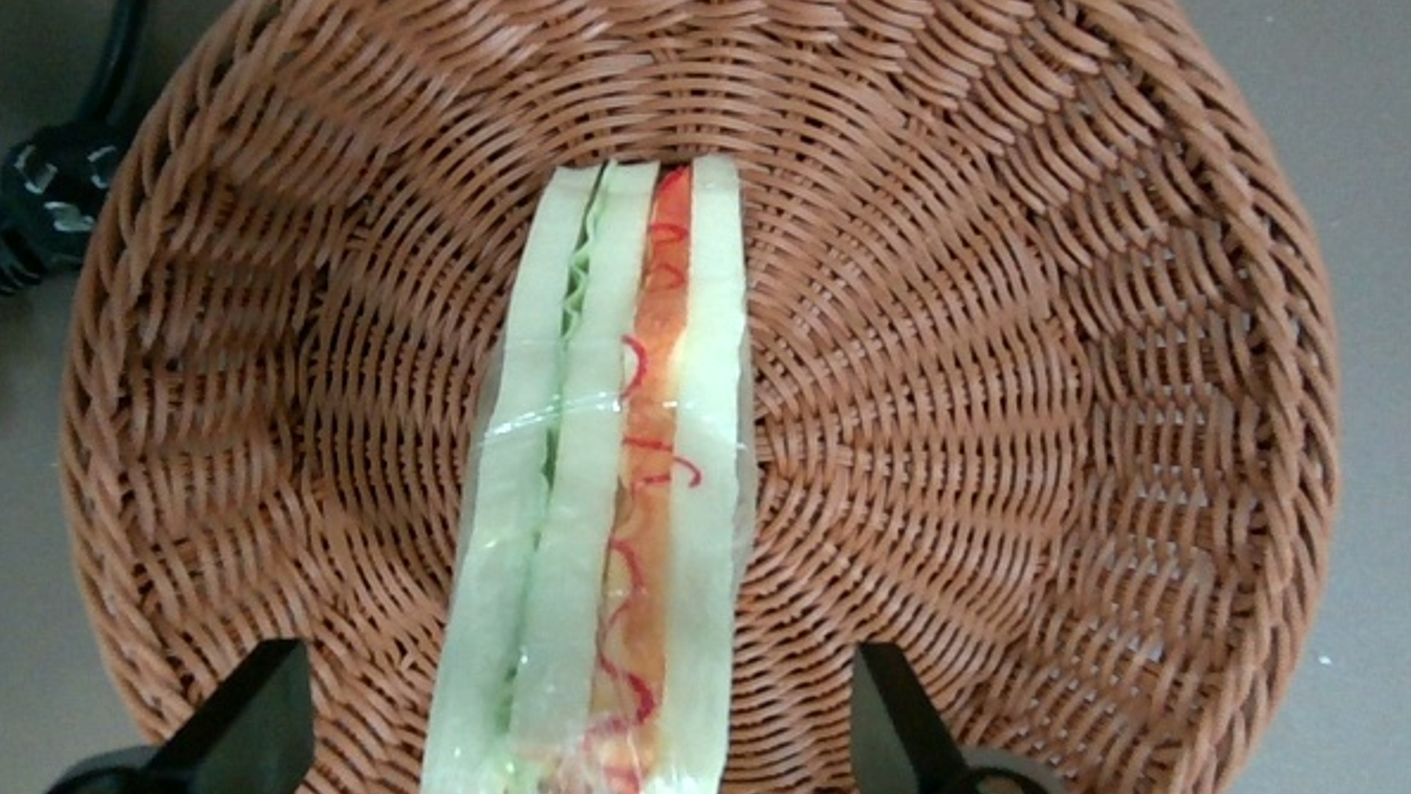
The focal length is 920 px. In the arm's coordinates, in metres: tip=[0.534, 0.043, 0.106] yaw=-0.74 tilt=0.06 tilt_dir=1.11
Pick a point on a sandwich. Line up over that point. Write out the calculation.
Sandwich: at (604, 514)
Where the gripper would land: (588, 654)
Gap right in the picture ≈ 0.003 m
Gap up in the picture ≈ 0.024 m
Picture right, in the arm's axes = (cos(yaw), sin(yaw)) = (cos(-0.74), sin(-0.74)) = (0.738, -0.674)
Picture up, in the arm's axes = (-sin(yaw), cos(yaw)) = (0.674, 0.738)
Move = gap right * picture right + gap up * picture up = 0.003 * (0.738, -0.674) + 0.024 * (0.674, 0.738) = (0.018, 0.016) m
Target = tip + move = (0.534, 0.043) + (0.018, 0.016) = (0.552, 0.059) m
Length of the move = sqrt(0.018^2 + 0.016^2) = 0.024 m
Lined up to begin with (within 0.02 m)? 0.024 >= 0.02, so no
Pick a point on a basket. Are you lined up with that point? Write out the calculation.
Basket: at (1032, 253)
Where the gripper would land: (588, 654)
Gap right in the picture ≈ 0.112 m
Gap up in the picture ≈ 0.070 m
Picture right, in the arm's axes = (cos(yaw), sin(yaw)) = (cos(-0.74), sin(-0.74)) = (0.738, -0.674)
Picture up, in the arm's axes = (-sin(yaw), cos(yaw)) = (0.674, 0.738)
Move = gap right * picture right + gap up * picture up = 0.112 * (0.738, -0.674) + 0.070 * (0.674, 0.738) = (0.130, -0.024) m
Target = tip + move = (0.534, 0.043) + (0.130, -0.024) = (0.664, 0.019) m
Length of the move = sqrt(0.130^2 + (-0.024)^2) = 0.132 m
Lined up (within 0.02 m)? 0.132 >= 0.02, so no
